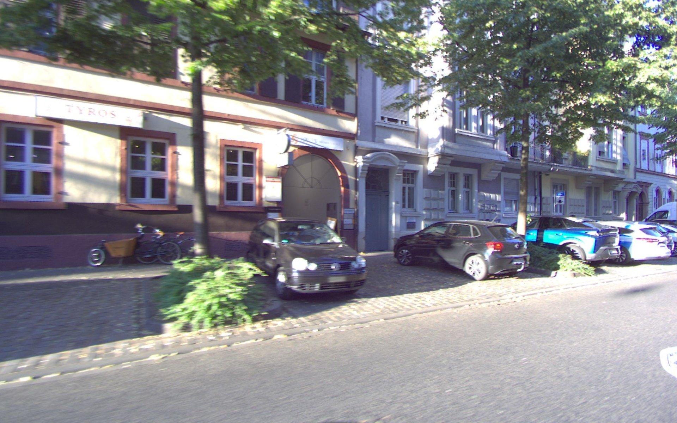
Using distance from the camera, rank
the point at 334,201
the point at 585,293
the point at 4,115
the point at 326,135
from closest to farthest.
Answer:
1. the point at 585,293
2. the point at 4,115
3. the point at 326,135
4. the point at 334,201

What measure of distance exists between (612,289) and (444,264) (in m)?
3.87

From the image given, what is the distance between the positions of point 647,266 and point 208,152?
14639mm

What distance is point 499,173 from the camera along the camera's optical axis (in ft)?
61.1

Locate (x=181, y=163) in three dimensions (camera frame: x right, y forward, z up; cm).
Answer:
(-492, 1070, 150)

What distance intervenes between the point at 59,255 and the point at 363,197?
32.3 ft

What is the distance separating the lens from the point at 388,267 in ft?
32.8

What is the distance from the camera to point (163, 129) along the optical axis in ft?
34.3

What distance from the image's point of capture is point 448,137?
15.4 metres

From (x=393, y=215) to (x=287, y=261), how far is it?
9.31 metres

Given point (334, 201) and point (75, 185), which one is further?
point (334, 201)

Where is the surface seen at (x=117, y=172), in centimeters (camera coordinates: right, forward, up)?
(-633, 985, 113)

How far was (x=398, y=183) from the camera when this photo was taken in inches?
594

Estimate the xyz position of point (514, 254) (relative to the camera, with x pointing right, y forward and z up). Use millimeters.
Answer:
(4369, 8743, -979)

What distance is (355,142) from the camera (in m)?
13.8

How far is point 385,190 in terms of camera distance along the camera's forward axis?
1502 cm

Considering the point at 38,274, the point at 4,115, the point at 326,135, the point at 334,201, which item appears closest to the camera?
the point at 38,274

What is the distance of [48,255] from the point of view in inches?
356

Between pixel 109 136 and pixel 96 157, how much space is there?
65 cm

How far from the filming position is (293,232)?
346 inches

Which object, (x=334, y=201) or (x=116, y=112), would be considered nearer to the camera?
(x=116, y=112)

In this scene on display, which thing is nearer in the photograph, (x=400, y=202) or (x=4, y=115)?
(x=4, y=115)

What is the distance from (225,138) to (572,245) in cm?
1172
